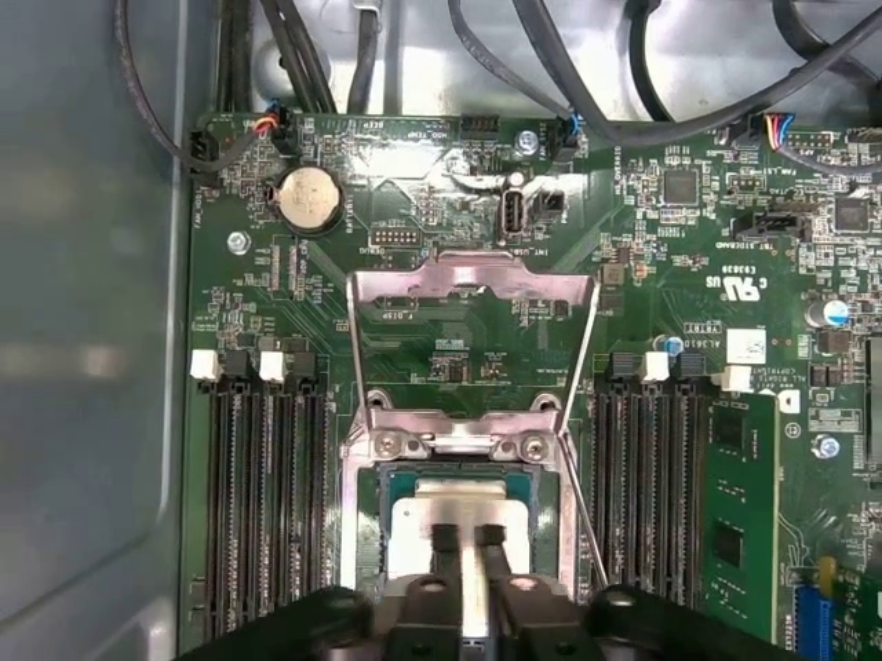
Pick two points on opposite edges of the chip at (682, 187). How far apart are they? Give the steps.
Physical span ~ 1.2 cm
Edges: (663, 187), (698, 187)
Span in the image = 698 - 663 = 35 px
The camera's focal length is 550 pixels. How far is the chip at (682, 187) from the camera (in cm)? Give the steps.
Distance from the camera = focal length * physical span / span in the image = 550 * 1.2 / 35 = 18.9 cm
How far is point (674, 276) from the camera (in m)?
0.180
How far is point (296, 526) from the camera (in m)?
0.176
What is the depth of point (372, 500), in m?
0.175
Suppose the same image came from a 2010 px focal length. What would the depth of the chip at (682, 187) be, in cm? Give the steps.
Distance from the camera = focal length * physical span / span in the image = 2010 * 1.2 / 35 = 68.9 cm
